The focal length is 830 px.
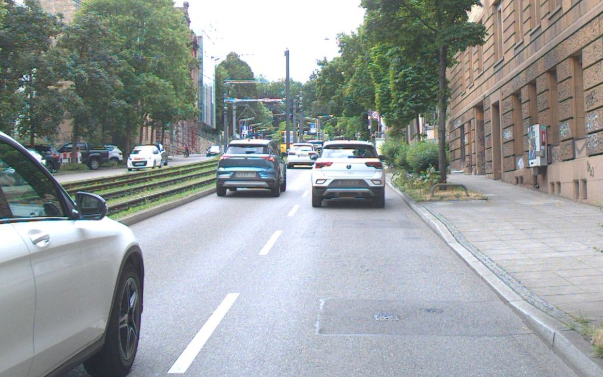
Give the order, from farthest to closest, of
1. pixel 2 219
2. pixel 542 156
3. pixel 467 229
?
pixel 542 156
pixel 467 229
pixel 2 219

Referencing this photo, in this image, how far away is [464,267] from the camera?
407 inches

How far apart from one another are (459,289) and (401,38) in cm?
1440

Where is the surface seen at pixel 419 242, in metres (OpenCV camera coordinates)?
(1.83, 0.81, 12.92)

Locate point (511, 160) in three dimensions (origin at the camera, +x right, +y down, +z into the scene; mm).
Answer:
(6626, -821, 25934)

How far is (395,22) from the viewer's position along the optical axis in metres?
20.9

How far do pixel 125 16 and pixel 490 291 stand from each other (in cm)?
6523

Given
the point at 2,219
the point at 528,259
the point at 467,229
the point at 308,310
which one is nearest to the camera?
the point at 2,219

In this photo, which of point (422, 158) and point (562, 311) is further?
point (422, 158)

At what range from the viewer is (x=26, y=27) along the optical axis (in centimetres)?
4095

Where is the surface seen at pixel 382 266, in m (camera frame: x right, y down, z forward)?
(1.03, 0.94, 10.55)

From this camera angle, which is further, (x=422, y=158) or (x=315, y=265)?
(x=422, y=158)

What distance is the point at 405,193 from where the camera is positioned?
76.6 feet

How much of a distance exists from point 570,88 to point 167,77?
169ft

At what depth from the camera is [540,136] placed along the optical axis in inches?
821

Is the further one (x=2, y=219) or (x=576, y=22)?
(x=576, y=22)

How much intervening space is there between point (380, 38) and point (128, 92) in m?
42.2

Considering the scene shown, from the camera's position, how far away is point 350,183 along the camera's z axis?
19003mm

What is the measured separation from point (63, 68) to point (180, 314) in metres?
43.0

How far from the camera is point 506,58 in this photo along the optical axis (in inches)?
1055

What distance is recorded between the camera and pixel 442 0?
66.9ft

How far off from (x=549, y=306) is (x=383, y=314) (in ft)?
4.85

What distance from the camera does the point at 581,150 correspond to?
18.3 meters
